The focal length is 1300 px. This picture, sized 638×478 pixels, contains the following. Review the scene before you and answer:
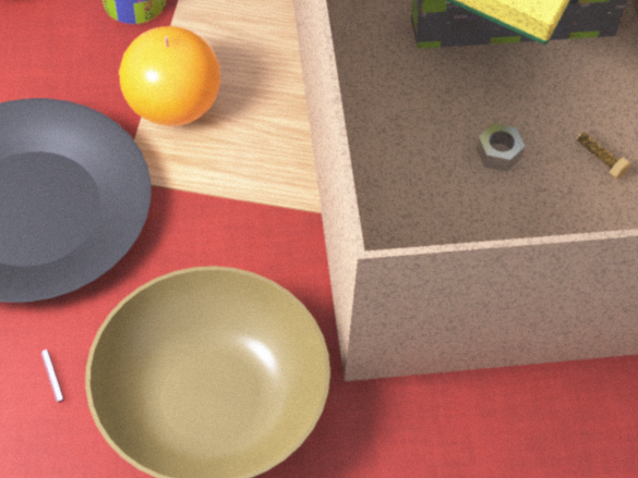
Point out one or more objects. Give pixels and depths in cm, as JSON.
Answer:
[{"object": "plate", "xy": [27, 199], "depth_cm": 99.7}, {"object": "bolt", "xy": [604, 156], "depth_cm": 102.1}, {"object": "nut", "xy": [500, 137], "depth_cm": 103.1}]

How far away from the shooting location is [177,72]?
98.5cm

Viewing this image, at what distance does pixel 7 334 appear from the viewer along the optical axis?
0.941 meters

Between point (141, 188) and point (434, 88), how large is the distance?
258mm

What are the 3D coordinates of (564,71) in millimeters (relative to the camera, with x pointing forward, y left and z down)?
(1080, -205, -141)

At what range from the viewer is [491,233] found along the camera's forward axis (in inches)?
39.08

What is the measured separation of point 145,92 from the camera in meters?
0.990

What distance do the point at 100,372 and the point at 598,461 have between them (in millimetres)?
349

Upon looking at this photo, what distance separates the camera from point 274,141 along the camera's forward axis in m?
1.036

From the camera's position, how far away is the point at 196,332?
93.7 cm

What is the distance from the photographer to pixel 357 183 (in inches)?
39.90

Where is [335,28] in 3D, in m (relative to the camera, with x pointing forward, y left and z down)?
(1.097, -0.014, -0.178)

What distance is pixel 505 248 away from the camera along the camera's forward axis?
2.598 feet
